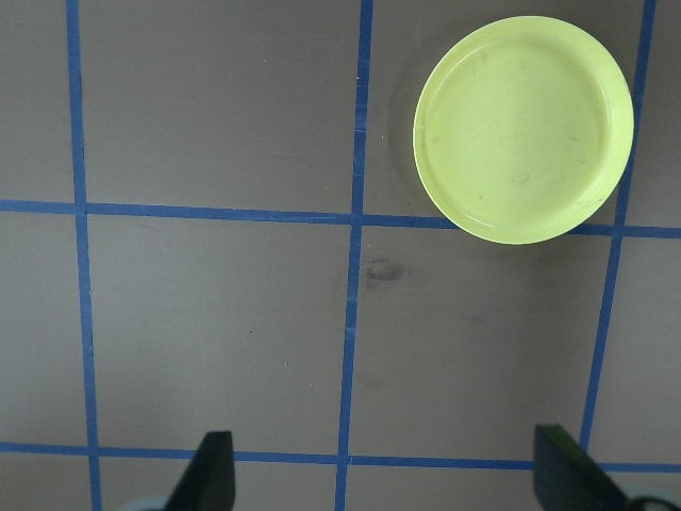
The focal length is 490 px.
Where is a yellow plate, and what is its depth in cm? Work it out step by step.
Location: (525, 128)
Endpoints: (412, 130), (633, 130)
Size in the image = 633 − 412 = 221 px
True size ≈ 18.8 cm
Distance = focal length × true size / size in the image = 490 × 18.8 / 221 = 41.7 cm
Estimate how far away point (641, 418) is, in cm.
48.8
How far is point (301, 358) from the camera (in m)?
0.47
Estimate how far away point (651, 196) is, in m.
0.45
